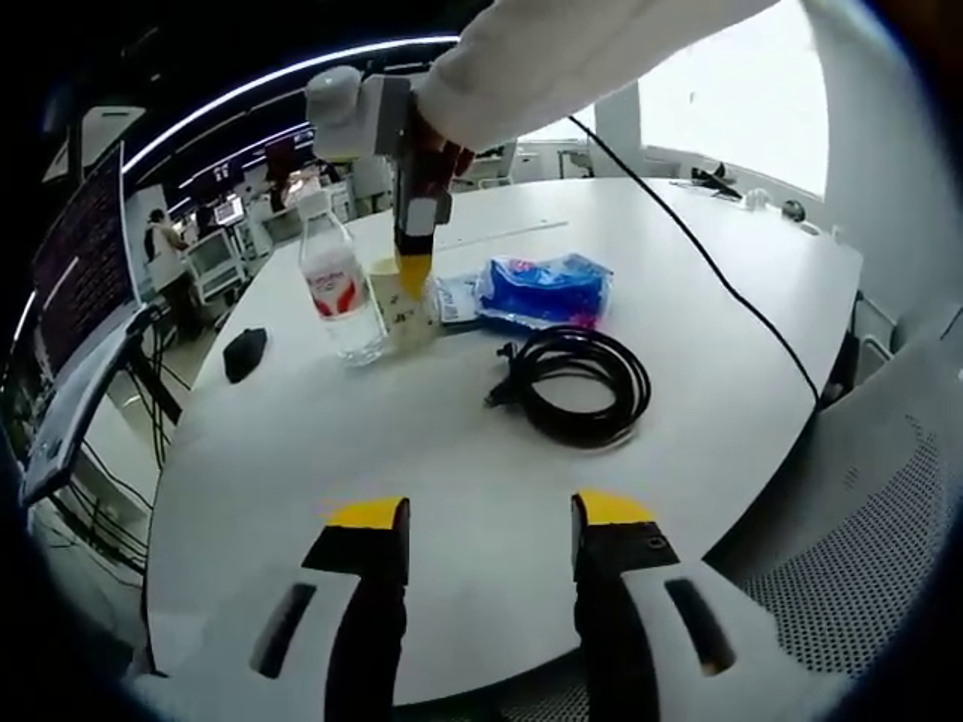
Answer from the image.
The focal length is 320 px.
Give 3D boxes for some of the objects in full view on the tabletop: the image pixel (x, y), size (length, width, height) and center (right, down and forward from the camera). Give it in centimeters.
coiled black cable: [565, 349], [11.9, 11.3, 1.9], [7.5, 1.5, 24.6] cm

